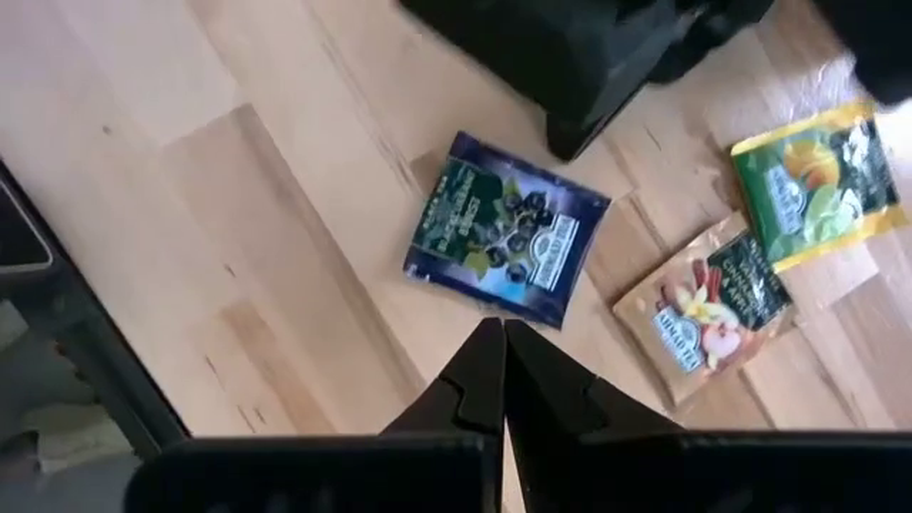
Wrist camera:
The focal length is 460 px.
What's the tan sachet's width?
around 2.9 in
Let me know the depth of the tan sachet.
around 8.4 in
